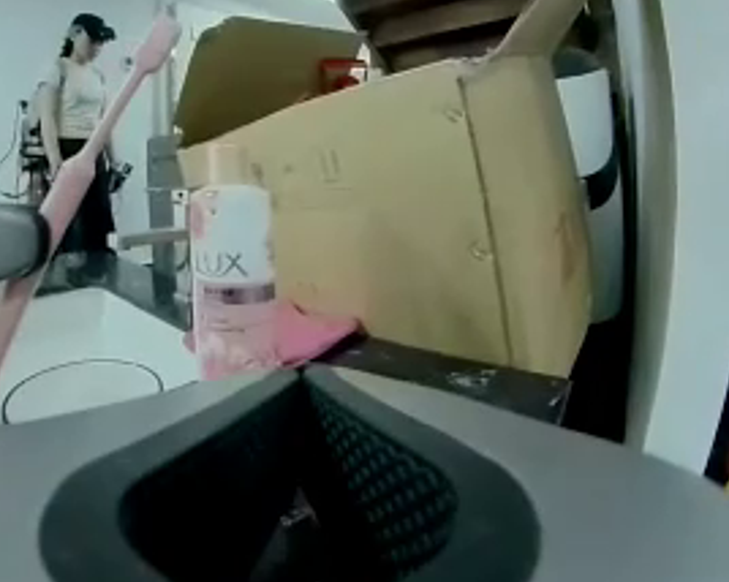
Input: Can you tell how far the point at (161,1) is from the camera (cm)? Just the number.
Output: 216.5
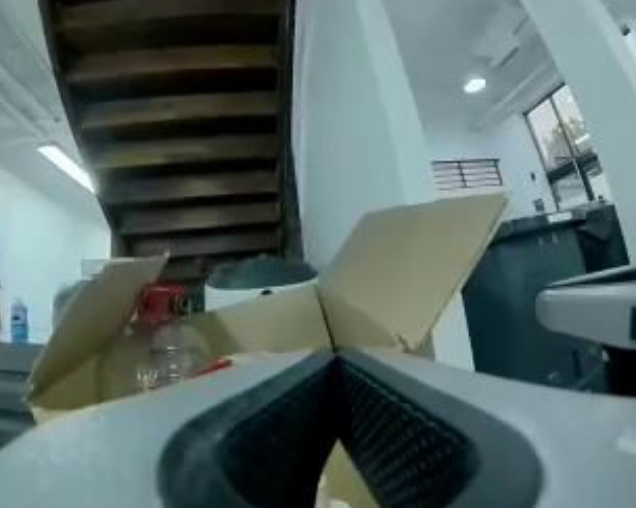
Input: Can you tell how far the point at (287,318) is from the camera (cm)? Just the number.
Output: 90.8
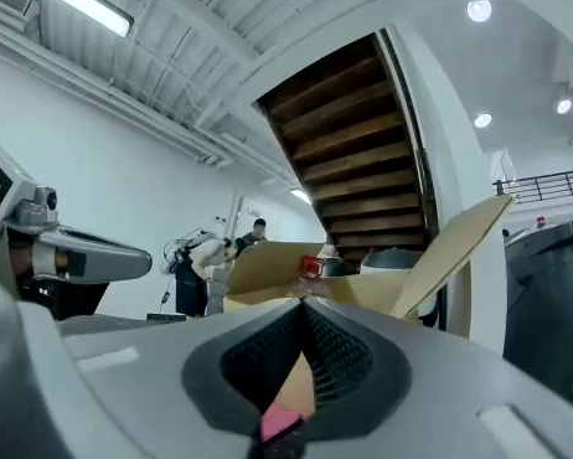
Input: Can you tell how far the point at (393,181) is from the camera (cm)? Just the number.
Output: 157.8
